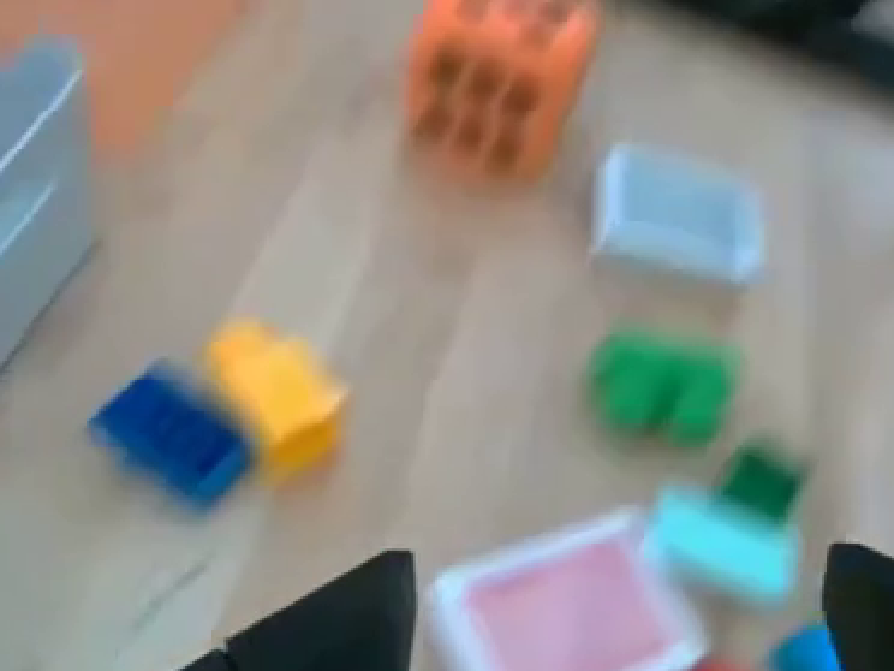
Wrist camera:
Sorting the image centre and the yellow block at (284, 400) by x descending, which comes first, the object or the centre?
the centre
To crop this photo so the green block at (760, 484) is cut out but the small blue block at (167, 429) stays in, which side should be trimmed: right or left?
right
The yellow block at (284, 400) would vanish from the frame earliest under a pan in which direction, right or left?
right
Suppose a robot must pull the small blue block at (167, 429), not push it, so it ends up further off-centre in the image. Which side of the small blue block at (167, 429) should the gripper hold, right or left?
left
